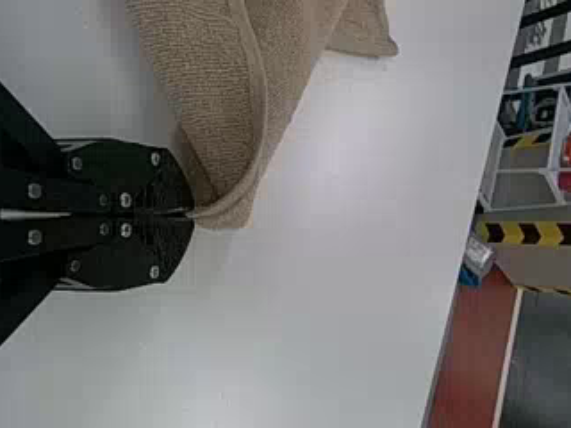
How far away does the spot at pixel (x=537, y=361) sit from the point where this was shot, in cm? About 293.2 cm.
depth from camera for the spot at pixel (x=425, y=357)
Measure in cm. 38.5 cm.
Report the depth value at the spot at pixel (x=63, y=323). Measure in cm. Roughly 19.4 cm from the viewpoint.
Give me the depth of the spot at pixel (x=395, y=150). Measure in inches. I'd estimate 14.3 in.
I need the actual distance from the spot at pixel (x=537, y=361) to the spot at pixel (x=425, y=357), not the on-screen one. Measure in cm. Around 334.6 cm, point to point.
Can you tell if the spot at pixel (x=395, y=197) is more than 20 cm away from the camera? yes
